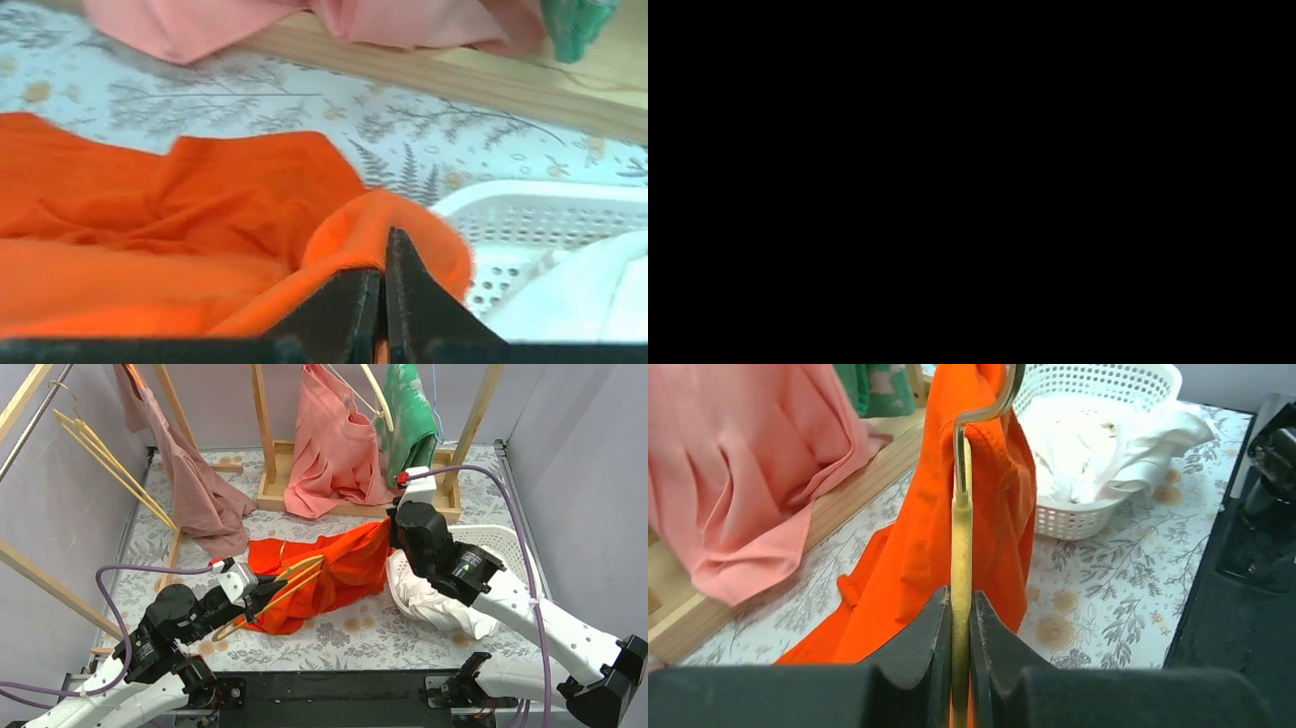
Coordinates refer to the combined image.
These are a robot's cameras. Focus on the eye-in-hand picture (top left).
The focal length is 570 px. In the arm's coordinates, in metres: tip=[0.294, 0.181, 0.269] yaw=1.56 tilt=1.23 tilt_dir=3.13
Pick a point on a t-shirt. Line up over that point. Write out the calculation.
T-shirt: pixel (142, 237)
Where the gripper would land: (386, 328)
Error right in the image ≈ -0.170 m
Error up in the image ≈ 0.058 m
Image right, in the arm's axes = (cos(yaw), sin(yaw)) = (cos(1.56), sin(1.56)) = (0.011, 1.000)
Image up, in the arm's axes = (-sin(yaw), cos(yaw)) = (-1.000, 0.011)
Move = error right × image right + error up × image up = -0.170 × (0.011, 1.000) + 0.058 × (-1.000, 0.011) = (-0.060, -0.169) m
Target = tip + move = (0.294, 0.181) + (-0.060, -0.169) = (0.234, 0.012) m
Length of the move = √((-0.060)² + (-0.169)²) = 0.179 m
Lined up already (within 0.02 m)? 0.179 ≥ 0.02, so no
